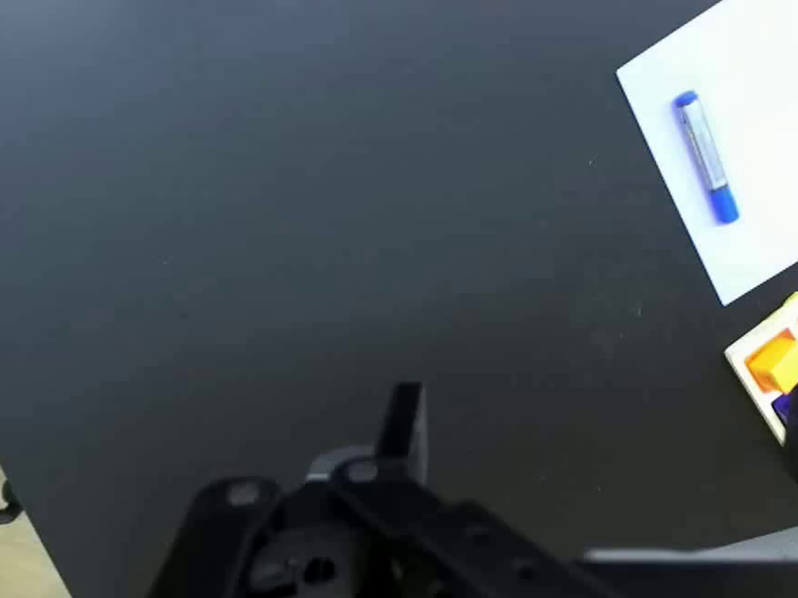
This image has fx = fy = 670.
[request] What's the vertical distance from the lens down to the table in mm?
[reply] 591 mm
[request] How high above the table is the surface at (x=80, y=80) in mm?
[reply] 0 mm
